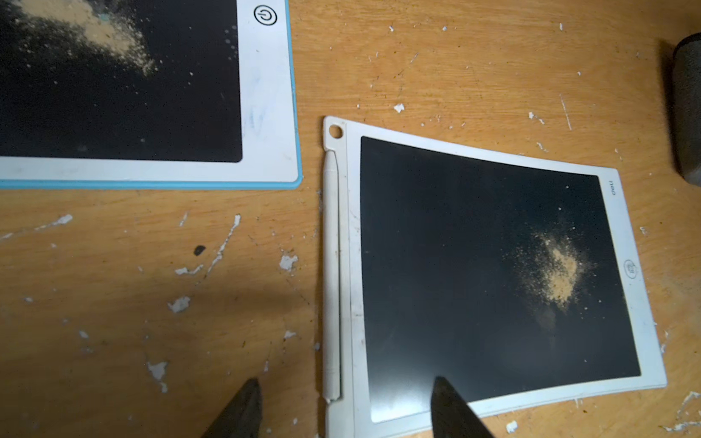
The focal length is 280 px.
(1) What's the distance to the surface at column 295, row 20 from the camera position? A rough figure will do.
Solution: About 0.17 meters
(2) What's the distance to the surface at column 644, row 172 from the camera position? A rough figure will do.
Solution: About 0.27 meters
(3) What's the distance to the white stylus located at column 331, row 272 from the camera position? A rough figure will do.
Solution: About 0.14 meters
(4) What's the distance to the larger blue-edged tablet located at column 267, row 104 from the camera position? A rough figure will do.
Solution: About 0.15 meters
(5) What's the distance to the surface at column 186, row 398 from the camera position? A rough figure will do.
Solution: About 0.11 meters
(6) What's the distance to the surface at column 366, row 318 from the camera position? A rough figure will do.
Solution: About 0.15 meters
